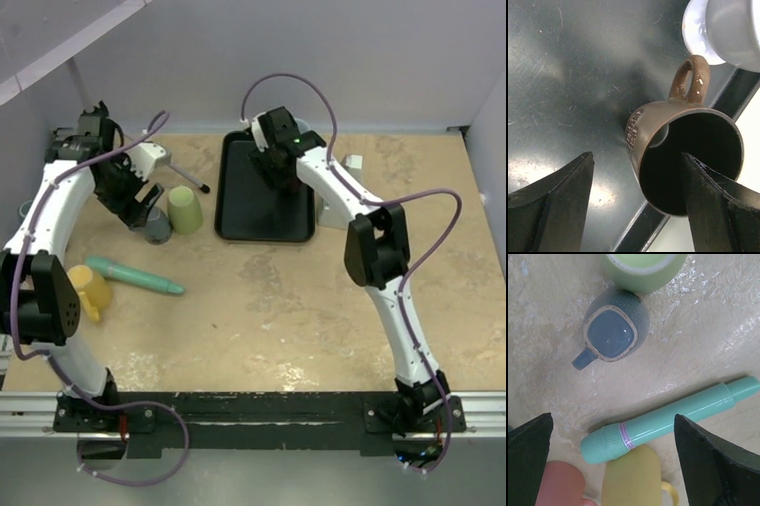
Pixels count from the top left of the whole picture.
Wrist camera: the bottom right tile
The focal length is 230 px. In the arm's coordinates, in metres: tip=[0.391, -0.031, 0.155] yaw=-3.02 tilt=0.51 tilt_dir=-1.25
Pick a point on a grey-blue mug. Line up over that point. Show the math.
Grey-blue mug: pixel (612, 332)
Where the gripper would land: (630, 362)
Gap right in the picture ~ -0.008 m
Gap up in the picture ~ 0.048 m
Picture right, in the arm's axes = (cos(yaw), sin(yaw)) = (cos(-3.02), sin(-3.02)) = (-0.993, -0.121)
Picture up, in the arm's axes = (-sin(yaw), cos(yaw)) = (0.121, -0.993)
Move = gap right * picture right + gap up * picture up = -0.008 * (-0.993, -0.121) + 0.048 * (0.121, -0.993) = (0.014, -0.047) m
New position = tip + move = (0.391, -0.031) + (0.014, -0.047) = (0.405, -0.078) m
Distance to move = sqrt(0.014**2 + (-0.047)**2) = 0.049 m
Already lined up (within 0.02 m)? 0.049 >= 0.02, so no
